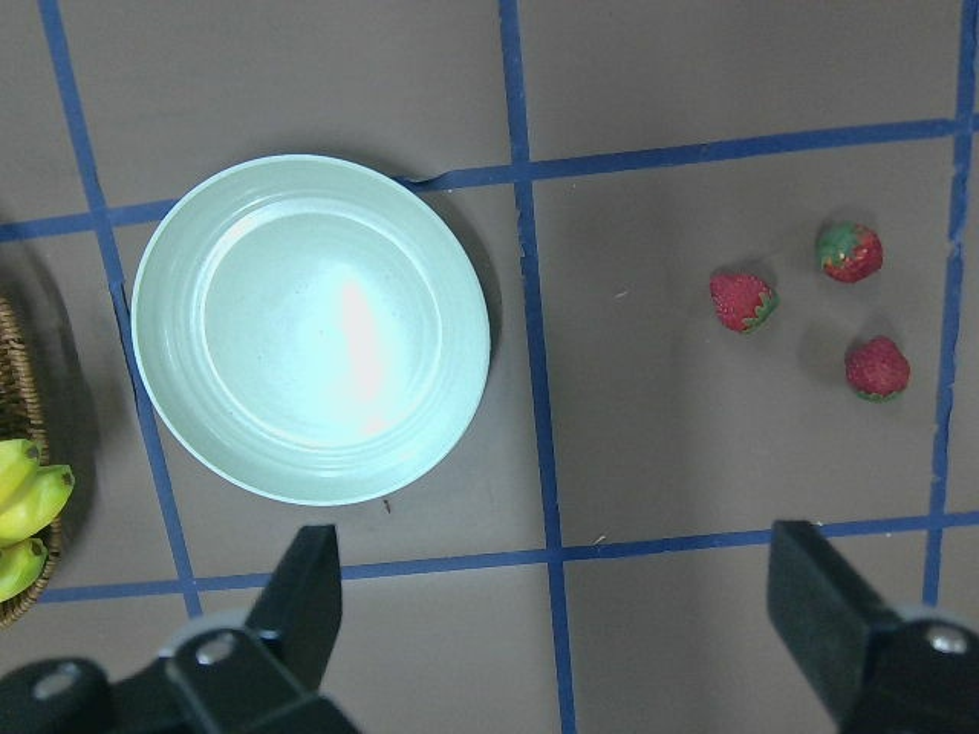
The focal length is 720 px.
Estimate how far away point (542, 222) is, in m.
0.397
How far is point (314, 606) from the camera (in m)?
0.125
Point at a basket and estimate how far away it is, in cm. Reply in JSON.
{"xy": [22, 421], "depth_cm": 41.2}
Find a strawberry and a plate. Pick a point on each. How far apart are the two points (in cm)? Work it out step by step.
Strawberry: pixel (745, 298), depth ≈ 38.2 cm
Plate: pixel (311, 324), depth ≈ 41.0 cm
Difference in the image plane ≈ 24.0 cm
Depth difference = 41.0 - 38.2 = 2.8 cm
Distance = sqrt(difference in the image plane^2 + depth difference^2) = sqrt(24.0^2 + 2.8^2) = 24.2 cm
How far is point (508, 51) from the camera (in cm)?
37.4
